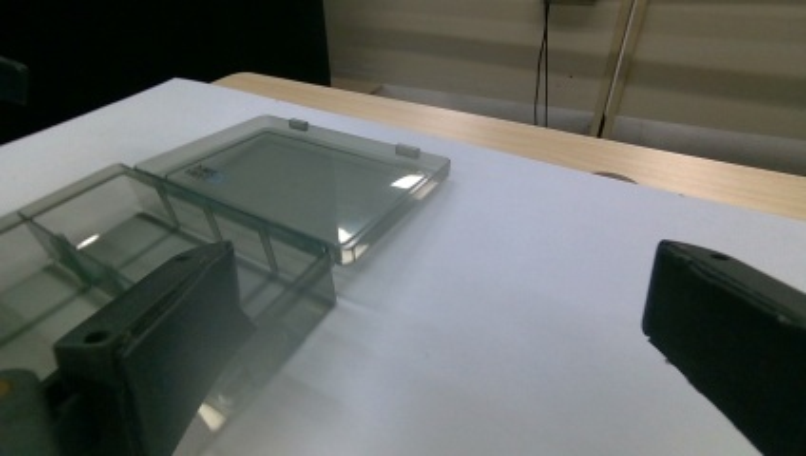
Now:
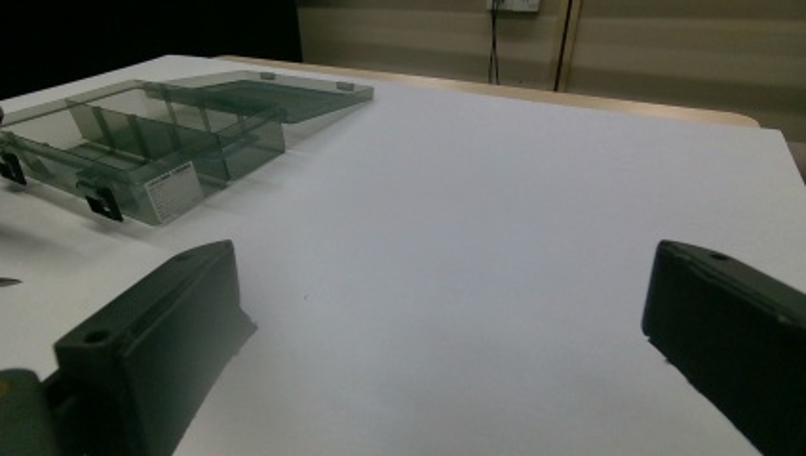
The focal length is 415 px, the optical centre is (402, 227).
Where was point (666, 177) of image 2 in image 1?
out of view
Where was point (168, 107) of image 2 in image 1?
[166, 205]
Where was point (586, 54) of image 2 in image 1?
[651, 46]
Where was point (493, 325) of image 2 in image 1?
out of view
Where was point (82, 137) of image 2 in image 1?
[47, 257]
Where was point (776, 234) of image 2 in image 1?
out of view
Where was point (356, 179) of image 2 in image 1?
[460, 393]
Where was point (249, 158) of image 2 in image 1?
[286, 343]
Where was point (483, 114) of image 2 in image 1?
[622, 225]
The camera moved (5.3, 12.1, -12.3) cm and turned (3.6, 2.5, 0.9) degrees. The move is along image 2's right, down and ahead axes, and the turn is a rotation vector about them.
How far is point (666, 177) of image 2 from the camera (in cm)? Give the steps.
In image 1: out of view, so can't triangulate
Depth ≈ 28.5 cm
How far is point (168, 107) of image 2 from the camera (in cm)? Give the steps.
In image 1: (166, 205)
Lens distortion: small
Without the rotation = (166, 205) rotated by (-3.6, -2.5, -0.9) degrees = (142, 235)
Shift in y = 235 − 107 = 128 px
Pixels from centre = 235 − 227 = 8 px
Depth = (focal length × move down − pixels from centre × move ahead) / shift = (415 × 12.1 − 8 × (-12.3)) / 128 = (5021.5 − (-98.4)) / 128 = 5119.9 / 128 = 40.0 cm
